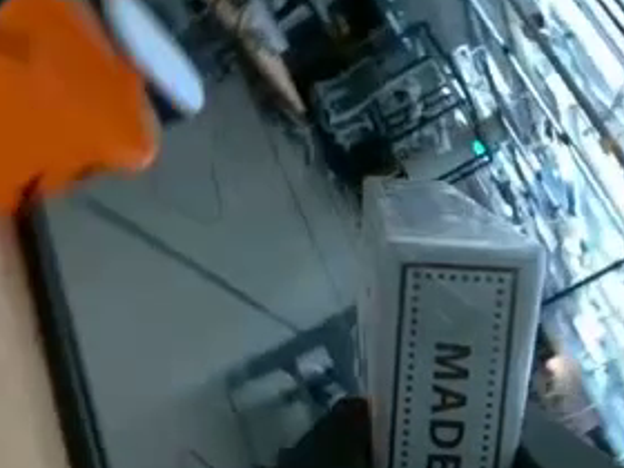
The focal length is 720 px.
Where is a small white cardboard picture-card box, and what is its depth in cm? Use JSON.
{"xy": [446, 415], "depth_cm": 8.3}
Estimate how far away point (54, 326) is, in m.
0.545
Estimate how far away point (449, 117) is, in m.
4.968
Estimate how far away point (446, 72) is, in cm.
492.9
